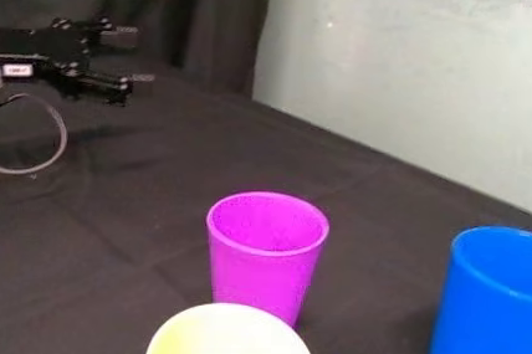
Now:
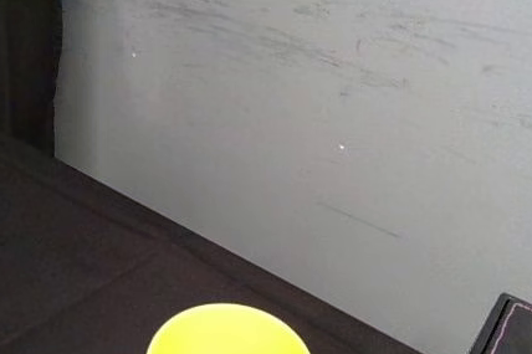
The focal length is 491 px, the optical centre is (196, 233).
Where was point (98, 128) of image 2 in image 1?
[285, 98]
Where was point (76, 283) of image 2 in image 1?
[309, 186]
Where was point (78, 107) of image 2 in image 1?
[267, 79]
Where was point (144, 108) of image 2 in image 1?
[336, 75]
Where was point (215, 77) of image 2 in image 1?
[417, 38]
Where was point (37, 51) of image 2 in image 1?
[245, 21]
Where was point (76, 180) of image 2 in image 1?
[290, 120]
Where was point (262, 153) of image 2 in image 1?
[462, 111]
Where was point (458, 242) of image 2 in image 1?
out of view
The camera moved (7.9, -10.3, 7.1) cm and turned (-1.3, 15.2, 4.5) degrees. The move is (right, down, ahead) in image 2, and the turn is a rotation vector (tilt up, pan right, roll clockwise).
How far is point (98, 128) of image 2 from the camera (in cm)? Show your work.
In image 1: (285, 98)
Lens distortion: small
With the camera's turn undone = (285, 98) rotated by (1.3, -15.2, -4.5) degrees = (143, 86)
Shift in x = 143 - 98 = 45 px
Pixels from centre = 143 - 196 = -53 px
Depth = (focal length × move right - pixels from centre × move ahead) / shift = (491 × 7.9 - (-53) × 7.1) / 45 = (3878.9 - (-376.3)) / 45 = 4255.2 / 45 = 94.6 cm
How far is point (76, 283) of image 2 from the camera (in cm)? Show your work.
In image 1: (309, 186)
Lens distortion: small
With the camera's turn undone = (309, 186) rotated by (1.3, -15.2, -4.5) degrees = (173, 172)
Shift in y = 172 - 283 = -111 px
Pixels from centre = 172 - 233 = -61 px
Depth = (focal length × move down - pixels from centre × move ahead) / shift = (491 × (-10.3) - (-61) × 7.1) / (-111) = (-5057.3 - (-433.1)) / (-111) = -4624.2 / (-111) = 41.7 cm
